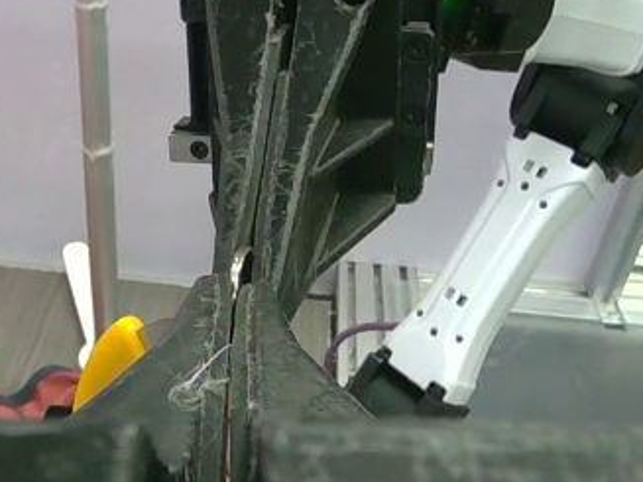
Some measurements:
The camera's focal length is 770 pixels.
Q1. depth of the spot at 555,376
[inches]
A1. 31.2in

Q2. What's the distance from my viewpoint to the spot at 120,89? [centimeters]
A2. 76.5cm

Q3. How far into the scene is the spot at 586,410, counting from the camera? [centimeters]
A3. 76.1cm

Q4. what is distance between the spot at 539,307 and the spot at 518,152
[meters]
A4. 0.353m

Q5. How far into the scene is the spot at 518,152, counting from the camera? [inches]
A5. 21.8in

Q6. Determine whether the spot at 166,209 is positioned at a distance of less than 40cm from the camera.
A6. no

